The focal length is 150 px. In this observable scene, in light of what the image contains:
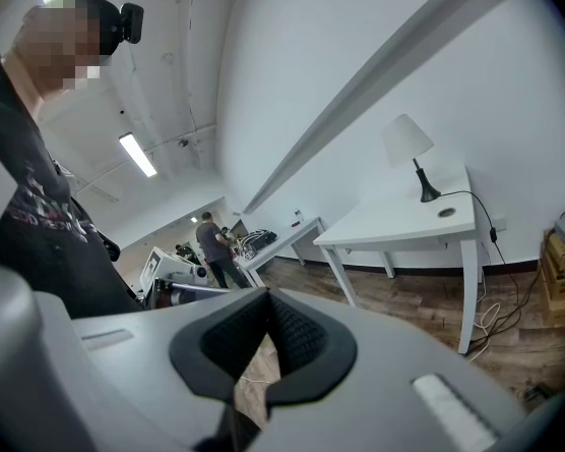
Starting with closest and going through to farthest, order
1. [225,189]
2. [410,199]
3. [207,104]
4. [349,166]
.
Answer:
[410,199] → [349,166] → [207,104] → [225,189]

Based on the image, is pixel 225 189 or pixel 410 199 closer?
pixel 410 199

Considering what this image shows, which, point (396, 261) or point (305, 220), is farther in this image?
point (305, 220)

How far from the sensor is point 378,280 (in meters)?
1.29

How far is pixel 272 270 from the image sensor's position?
121.57 inches

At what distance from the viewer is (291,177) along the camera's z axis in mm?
1779

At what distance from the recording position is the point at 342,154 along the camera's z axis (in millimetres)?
1096

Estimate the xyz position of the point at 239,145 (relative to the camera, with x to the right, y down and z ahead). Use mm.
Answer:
(-645, -1224, 2076)

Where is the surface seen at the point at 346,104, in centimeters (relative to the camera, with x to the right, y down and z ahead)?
(45.8, -82.7, 84.4)

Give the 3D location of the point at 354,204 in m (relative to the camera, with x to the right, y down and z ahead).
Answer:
(0.618, -0.180, 1.259)

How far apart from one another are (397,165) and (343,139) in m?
0.65

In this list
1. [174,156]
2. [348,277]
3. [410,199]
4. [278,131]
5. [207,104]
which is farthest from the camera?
[174,156]

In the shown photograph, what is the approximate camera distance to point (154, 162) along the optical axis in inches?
95.46

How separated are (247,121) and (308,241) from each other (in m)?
1.78

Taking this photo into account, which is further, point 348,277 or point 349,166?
point 348,277

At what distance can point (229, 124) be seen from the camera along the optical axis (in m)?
1.99

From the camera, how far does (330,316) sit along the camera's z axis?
0.236 ft

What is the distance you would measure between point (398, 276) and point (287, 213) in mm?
1594

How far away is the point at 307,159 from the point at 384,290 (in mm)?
1378

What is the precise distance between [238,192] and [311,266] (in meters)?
2.12

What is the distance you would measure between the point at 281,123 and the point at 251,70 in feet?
2.27

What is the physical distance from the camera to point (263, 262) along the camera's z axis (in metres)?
1.42

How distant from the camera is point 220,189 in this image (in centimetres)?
369.6
